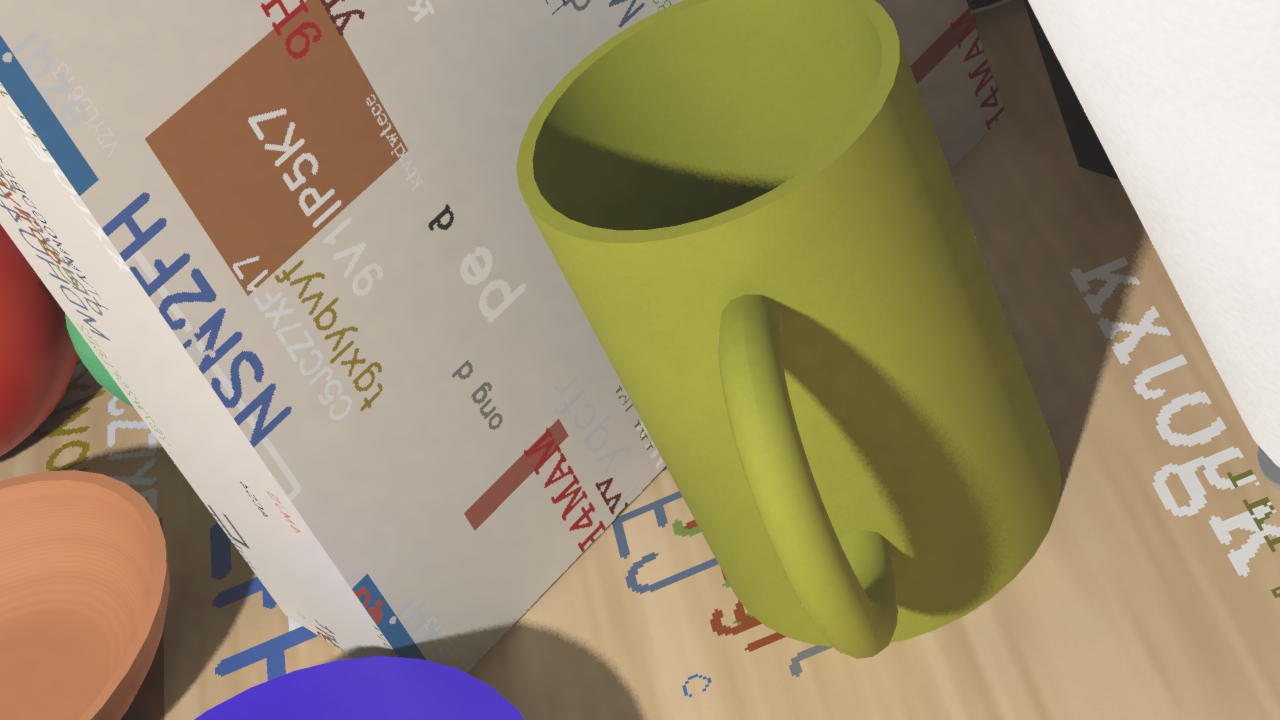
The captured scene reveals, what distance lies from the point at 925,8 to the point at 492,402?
0.13 metres

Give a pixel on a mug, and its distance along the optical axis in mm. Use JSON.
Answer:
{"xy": [807, 292], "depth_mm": 372}

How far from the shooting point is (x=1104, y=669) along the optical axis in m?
0.40

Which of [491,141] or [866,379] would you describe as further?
[491,141]

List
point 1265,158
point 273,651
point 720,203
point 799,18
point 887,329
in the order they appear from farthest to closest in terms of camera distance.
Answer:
1. point 273,651
2. point 720,203
3. point 799,18
4. point 887,329
5. point 1265,158

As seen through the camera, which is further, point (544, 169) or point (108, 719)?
point (108, 719)

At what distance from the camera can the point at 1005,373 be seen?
0.41m

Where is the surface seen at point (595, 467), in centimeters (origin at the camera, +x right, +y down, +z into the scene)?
(-0.9, 2.2, 46.9)

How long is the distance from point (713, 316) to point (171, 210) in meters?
0.09

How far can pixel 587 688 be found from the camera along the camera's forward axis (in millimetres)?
446

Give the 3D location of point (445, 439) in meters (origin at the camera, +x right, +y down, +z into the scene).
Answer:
(-0.037, 0.015, 0.441)

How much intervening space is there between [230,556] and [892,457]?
18.4cm

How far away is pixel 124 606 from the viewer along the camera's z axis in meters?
0.51

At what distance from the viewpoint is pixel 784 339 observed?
0.38 metres

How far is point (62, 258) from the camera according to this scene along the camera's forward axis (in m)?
0.41

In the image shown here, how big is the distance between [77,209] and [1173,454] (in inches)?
8.04

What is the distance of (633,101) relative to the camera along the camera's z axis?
1.374ft

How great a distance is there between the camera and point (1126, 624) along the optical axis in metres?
0.41
